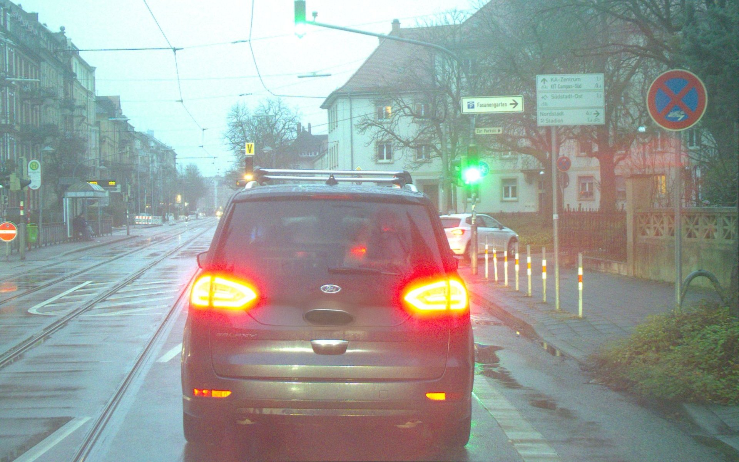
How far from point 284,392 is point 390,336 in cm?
69

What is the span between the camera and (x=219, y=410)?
24.7 ft

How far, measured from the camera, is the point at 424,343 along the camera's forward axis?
7590 millimetres

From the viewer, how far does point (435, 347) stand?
758 cm

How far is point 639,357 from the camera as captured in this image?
499 inches

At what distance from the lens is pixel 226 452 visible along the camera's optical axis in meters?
7.63

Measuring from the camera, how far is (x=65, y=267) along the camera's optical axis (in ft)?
141

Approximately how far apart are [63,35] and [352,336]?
36.9 m

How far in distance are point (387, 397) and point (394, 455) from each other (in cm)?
64

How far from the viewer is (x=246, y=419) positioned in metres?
7.55

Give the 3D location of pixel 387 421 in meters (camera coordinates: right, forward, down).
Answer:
(0.12, 7.49, 1.10)

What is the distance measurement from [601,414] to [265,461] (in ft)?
12.9

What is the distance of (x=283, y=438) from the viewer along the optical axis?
24.6ft

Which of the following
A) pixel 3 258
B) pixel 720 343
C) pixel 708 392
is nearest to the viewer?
pixel 708 392

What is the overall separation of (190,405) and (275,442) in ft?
1.72

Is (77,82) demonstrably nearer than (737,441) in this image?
No

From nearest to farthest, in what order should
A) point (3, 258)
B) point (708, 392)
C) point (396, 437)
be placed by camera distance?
point (396, 437) → point (708, 392) → point (3, 258)

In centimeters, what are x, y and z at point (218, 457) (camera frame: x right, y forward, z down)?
(-85, 753, 131)

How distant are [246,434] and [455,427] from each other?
1199 mm

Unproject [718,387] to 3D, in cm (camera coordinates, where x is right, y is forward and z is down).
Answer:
(276, 1036, 126)

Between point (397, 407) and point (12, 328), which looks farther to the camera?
point (12, 328)

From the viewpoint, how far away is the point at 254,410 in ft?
24.7

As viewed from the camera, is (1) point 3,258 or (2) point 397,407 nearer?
(2) point 397,407
